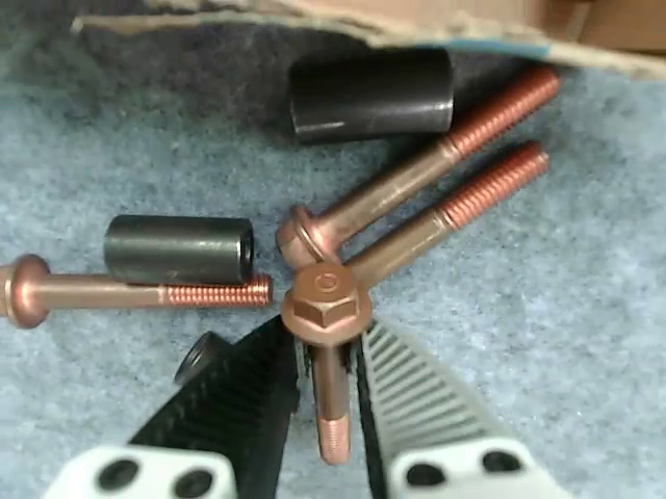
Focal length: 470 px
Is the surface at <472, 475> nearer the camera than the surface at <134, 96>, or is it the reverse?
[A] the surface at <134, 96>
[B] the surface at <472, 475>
B
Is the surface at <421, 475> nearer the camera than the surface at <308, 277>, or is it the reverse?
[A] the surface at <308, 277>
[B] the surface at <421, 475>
B
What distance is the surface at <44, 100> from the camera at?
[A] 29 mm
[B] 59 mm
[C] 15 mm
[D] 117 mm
D
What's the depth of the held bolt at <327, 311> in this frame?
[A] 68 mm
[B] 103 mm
B
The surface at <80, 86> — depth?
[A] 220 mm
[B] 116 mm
B
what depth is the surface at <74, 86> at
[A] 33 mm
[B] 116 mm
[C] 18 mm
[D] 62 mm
B
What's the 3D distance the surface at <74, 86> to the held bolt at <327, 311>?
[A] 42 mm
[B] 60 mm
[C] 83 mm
C
